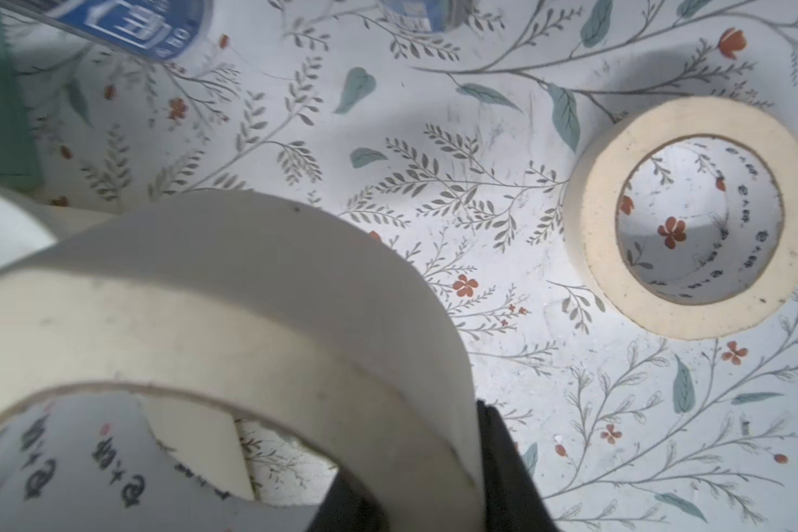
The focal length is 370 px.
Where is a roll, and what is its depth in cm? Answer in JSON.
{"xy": [702, 162], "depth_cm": 21.5}
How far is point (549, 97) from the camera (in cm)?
22.0
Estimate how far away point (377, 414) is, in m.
0.057
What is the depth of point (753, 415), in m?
0.225
